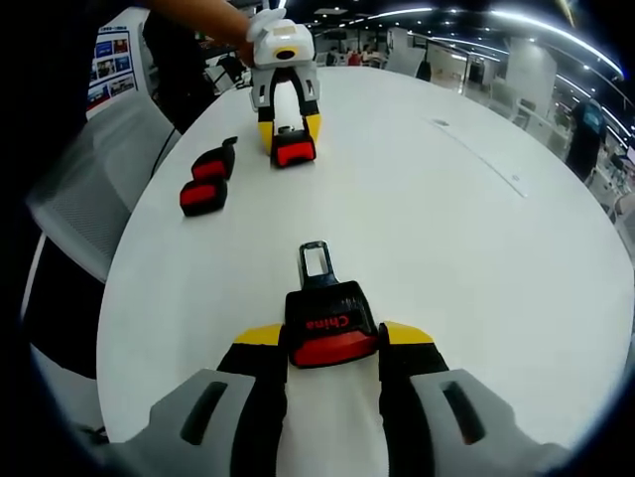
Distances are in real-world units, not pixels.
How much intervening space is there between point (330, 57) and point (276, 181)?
4.77 m

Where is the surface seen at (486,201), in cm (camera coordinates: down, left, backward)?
(-4.3, -19.8, -19.7)

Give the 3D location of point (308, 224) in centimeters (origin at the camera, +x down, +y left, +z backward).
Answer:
(-1.1, 1.4, -18.5)

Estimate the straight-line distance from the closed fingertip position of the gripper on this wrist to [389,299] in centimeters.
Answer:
4.7

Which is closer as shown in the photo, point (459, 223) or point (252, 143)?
point (459, 223)

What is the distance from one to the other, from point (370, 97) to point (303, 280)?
566 mm

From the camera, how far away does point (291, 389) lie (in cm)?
10.1

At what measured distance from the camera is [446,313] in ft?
0.41

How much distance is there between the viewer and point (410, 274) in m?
0.15

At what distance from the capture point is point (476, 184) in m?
0.22

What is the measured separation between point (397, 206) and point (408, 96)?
570 mm

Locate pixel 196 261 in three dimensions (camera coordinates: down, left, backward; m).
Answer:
(0.022, 0.114, -0.164)

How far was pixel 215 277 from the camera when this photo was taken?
0.15 metres

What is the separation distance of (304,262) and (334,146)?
0.20 metres

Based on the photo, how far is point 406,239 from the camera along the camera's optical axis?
0.551ft

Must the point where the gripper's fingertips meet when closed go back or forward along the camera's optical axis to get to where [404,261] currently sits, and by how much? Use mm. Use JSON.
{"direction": "forward", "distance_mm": 29}

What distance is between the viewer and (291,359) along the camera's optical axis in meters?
0.10

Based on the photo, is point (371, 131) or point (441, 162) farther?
point (371, 131)

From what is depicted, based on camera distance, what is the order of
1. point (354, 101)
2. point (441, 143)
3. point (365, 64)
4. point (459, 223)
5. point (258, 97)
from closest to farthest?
point (459, 223)
point (258, 97)
point (441, 143)
point (354, 101)
point (365, 64)

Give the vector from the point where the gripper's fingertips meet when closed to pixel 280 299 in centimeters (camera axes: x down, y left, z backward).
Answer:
(-1.8, 3.4, -1.5)

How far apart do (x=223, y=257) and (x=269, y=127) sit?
184 millimetres

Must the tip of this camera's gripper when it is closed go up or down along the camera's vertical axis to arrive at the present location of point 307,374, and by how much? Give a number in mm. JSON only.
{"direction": "down", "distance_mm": 20}

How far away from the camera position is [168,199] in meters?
0.23

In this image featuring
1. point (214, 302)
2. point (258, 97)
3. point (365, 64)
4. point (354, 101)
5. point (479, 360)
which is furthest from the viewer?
point (365, 64)

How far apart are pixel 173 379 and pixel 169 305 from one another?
0.06 meters

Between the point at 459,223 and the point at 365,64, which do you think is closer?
the point at 459,223

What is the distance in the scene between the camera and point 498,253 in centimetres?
15.0
